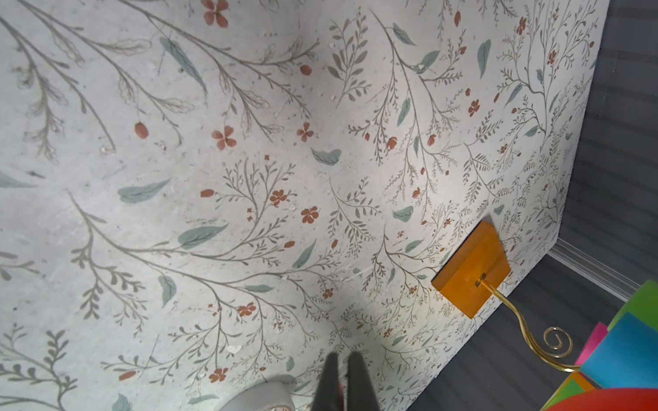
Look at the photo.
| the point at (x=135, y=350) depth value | 22.2cm |
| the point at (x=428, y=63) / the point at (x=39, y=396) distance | 35.2cm |
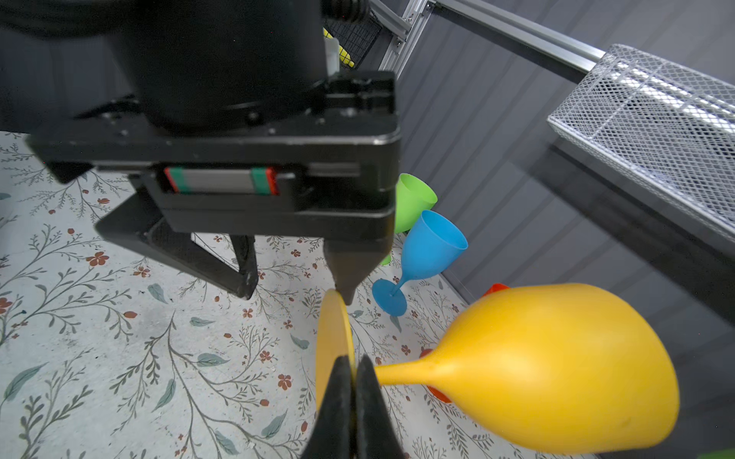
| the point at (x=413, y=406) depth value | 35.2cm |
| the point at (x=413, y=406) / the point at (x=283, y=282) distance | 24.7cm |
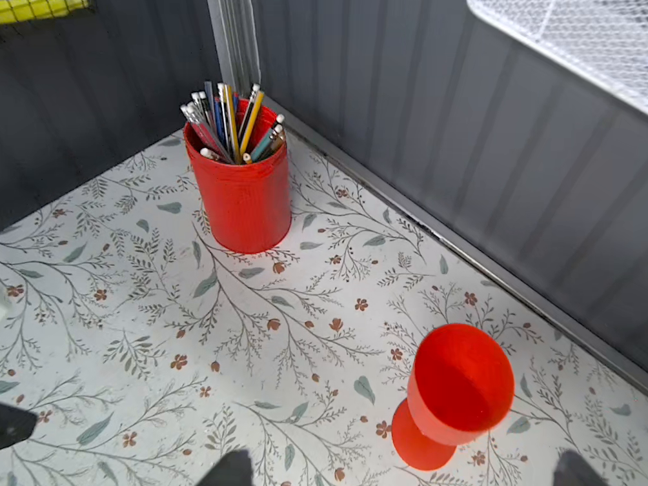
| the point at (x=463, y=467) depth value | 45.2cm |
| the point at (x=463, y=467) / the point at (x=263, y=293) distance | 30.0cm |
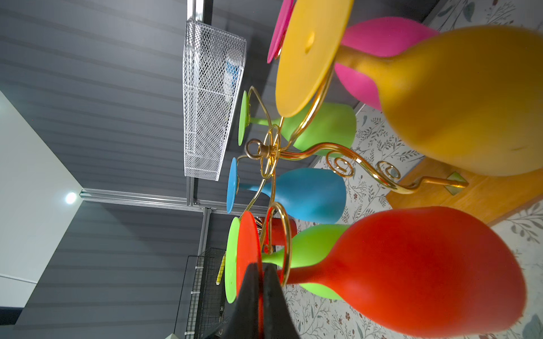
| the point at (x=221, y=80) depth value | 39.8cm |
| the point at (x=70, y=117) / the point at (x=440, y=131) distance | 81.8cm |
